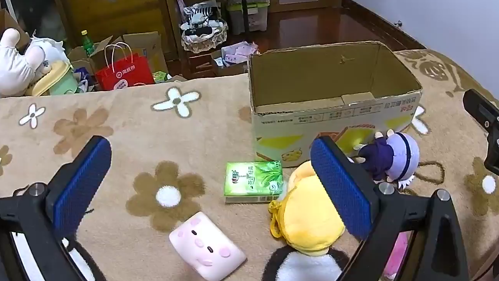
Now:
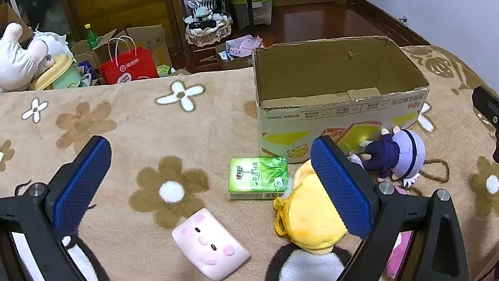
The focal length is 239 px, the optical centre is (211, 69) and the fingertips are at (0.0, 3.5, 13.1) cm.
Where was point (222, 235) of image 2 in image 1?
[219, 238]
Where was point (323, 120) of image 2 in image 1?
[316, 124]
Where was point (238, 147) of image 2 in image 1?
[233, 152]
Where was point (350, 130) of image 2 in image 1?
[344, 134]
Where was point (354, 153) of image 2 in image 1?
[348, 156]
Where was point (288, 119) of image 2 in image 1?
[282, 124]
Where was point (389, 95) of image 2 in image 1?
[382, 99]
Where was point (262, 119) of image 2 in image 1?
[256, 124]
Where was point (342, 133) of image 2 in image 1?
[335, 136]
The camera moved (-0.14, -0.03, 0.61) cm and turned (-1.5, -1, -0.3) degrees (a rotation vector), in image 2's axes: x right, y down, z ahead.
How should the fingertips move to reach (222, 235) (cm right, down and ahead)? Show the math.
Match in image 1: (219, 238)
Lens distortion: too large to triangulate
Depth ≈ 19.2 cm
Right of the camera ≈ 1.1 cm
Down from the camera ≈ 16.3 cm
From the fingertips = (right, down, depth) - fingertips = (1.1, 16.3, 19.2) - (0.0, 3.5, 13.1) = (1.1, 12.8, 6.1) cm
If I closed now, would that point be between the fingertips? no
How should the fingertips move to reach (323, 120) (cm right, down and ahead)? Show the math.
Match in image 1: (316, 124)
Lens distortion: too large to triangulate
Depth ≈ 24.7 cm
Right of the camera ≈ 12.8 cm
Down from the camera ≈ 5.9 cm
From the fingertips = (right, down, depth) - fingertips = (12.8, 5.9, 24.7) - (0.0, 3.5, 13.1) = (12.8, 2.4, 11.6) cm
If I closed now, would that point be between the fingertips? no
